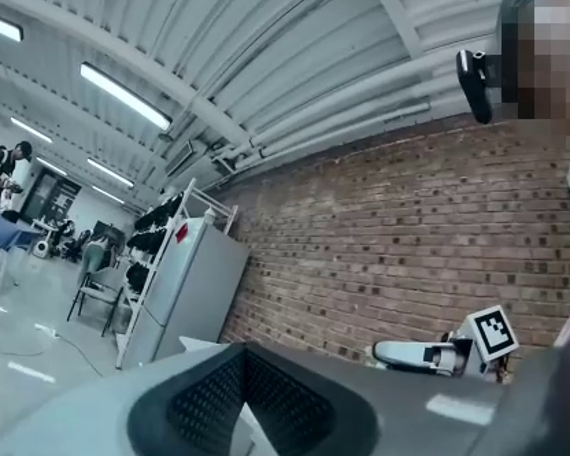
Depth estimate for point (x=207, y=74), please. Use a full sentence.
The depth of point (x=207, y=74) is 69.8 in.
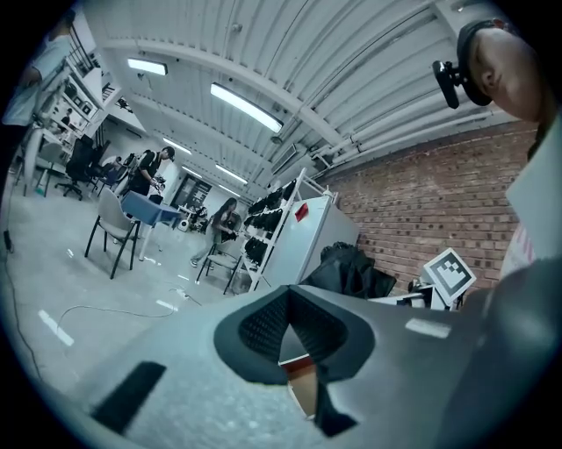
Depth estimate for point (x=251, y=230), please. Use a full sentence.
The depth of point (x=251, y=230) is 100.1 in.
